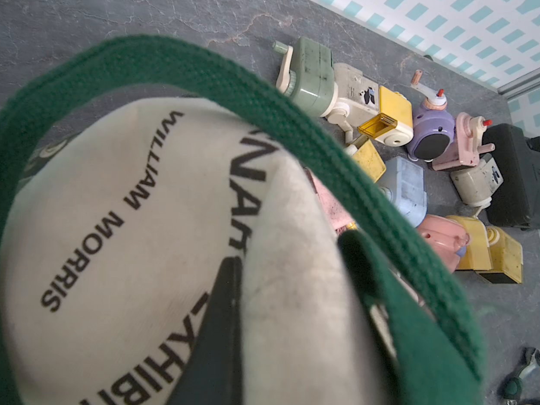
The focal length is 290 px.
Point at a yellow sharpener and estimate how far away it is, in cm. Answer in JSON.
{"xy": [507, 249], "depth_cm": 52.6}
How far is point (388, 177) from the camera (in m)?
0.452
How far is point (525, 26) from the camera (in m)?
0.596
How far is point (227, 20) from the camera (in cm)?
42.1
